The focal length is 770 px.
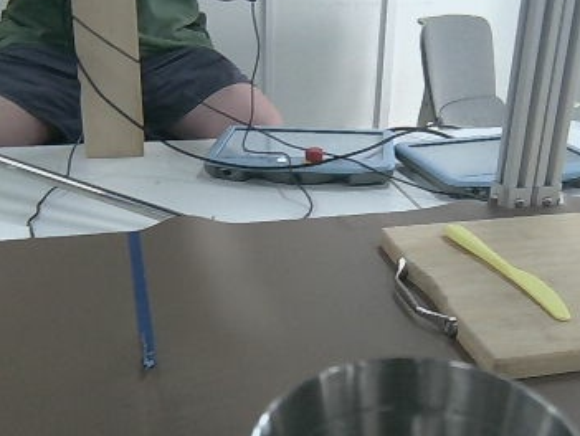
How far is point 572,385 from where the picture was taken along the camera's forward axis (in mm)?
480

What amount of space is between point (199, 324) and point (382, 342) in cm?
13.3

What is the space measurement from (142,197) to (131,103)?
0.224 meters

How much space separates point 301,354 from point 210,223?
25.3 cm

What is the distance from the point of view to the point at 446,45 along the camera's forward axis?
2.234 metres

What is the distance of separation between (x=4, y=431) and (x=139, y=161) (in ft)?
2.882

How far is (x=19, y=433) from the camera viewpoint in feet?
1.435

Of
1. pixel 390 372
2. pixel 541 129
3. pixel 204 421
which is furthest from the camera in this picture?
pixel 541 129

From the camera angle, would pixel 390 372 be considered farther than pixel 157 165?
No

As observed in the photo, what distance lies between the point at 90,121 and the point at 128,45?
136mm

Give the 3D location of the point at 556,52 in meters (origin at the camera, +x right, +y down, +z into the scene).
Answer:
(0.250, -0.156, 0.720)

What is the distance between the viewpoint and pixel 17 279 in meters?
0.628

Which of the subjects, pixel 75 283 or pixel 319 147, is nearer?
pixel 75 283

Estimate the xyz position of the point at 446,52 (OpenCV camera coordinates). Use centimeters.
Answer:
(45.5, -48.0, 223.5)

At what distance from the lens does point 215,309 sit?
57.9 cm

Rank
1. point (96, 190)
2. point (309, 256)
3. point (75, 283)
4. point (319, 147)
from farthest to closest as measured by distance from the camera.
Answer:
point (319, 147) > point (96, 190) > point (309, 256) > point (75, 283)

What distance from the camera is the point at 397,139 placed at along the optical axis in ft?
4.399

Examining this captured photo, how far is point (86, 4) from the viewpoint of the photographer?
3.989 ft

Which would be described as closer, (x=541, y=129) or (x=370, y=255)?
(x=370, y=255)

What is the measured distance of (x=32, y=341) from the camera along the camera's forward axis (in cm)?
53.5

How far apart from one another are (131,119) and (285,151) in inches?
10.23

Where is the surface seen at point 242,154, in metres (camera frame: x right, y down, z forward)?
(-0.075, -0.100, 1.231)

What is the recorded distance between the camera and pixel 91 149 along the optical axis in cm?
129.0
